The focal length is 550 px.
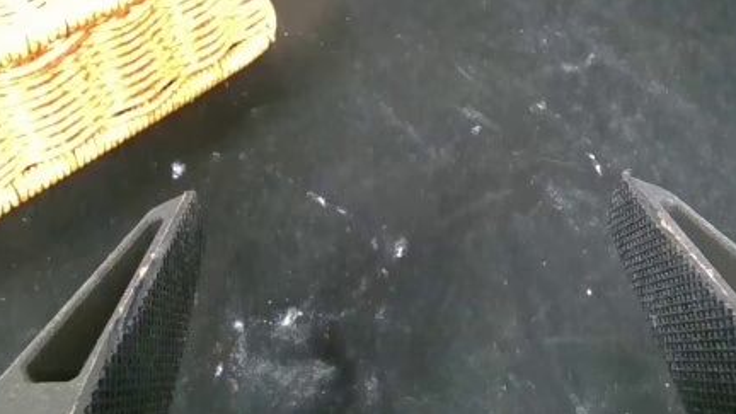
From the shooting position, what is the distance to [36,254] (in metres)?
0.189

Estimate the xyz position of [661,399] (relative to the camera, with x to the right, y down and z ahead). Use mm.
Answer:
(107, 70, 199)

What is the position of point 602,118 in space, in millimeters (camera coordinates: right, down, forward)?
(108, -41, 256)

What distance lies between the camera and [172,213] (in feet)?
0.359

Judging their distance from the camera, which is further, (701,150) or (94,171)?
(701,150)

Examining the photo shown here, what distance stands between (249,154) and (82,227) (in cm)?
6.7

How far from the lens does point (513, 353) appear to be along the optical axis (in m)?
0.198

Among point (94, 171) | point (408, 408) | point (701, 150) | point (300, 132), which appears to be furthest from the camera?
point (701, 150)

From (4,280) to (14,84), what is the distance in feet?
0.223

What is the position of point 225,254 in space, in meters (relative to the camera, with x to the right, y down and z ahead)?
(-0.052, 0.017, 0.200)

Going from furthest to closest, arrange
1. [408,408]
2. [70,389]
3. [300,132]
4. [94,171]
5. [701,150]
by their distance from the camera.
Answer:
[701,150]
[300,132]
[94,171]
[408,408]
[70,389]

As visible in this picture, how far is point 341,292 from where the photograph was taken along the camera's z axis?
19.9 cm

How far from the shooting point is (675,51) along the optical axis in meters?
0.284

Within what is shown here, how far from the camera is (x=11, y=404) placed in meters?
0.071

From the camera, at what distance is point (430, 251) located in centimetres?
21.2

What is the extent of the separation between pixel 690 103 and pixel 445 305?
169 mm

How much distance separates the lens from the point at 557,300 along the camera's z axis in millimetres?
211

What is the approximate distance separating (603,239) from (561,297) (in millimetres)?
35

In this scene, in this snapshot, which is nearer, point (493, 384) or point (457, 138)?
point (493, 384)

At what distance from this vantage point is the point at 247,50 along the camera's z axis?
235 mm

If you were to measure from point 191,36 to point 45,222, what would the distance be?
8.6 cm

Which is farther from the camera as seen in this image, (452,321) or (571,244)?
(571,244)

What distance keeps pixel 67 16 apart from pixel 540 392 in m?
0.194
